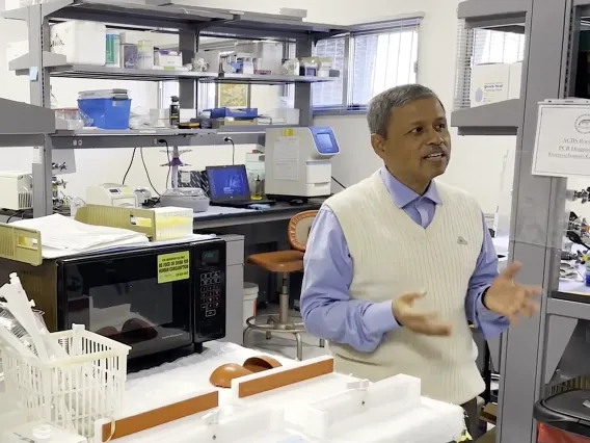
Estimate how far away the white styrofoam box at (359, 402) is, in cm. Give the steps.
Opposite edges: (299, 424), (420, 381)
True size ≈ 21.6 cm
Size in pixels = √((420 - 299)² + (424 - 381)²) = 128 px
Focal length ≈ 730 px
Depth = focal length × true size / size in pixels = 730 × 21.6 / 128 = 123.2 cm
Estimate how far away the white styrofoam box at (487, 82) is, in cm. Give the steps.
Opposite edges: (489, 63), (489, 103)
True size ≈ 13.4 cm
Size in pixels = 103 - 63 = 40 px
Depth = focal length × true size / size in pixels = 730 × 13.4 / 40 = 244.6 cm
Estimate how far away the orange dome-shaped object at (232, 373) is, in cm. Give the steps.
Opposite edges: (212, 385), (242, 365)
True size ≈ 7.5 cm
Size in pixels = √((242 - 212)² + (385 - 365)²) = 36 px
Depth = focal length × true size / size in pixels = 730 × 7.5 / 36 = 152.1 cm
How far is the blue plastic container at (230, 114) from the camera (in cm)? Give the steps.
Opposite edges: (203, 112), (257, 114)
True size ≈ 36.4 cm
Size in pixels = √((257 - 203)² + (114 - 112)²) = 54 px
Depth = focal length × true size / size in pixels = 730 × 36.4 / 54 = 492.1 cm
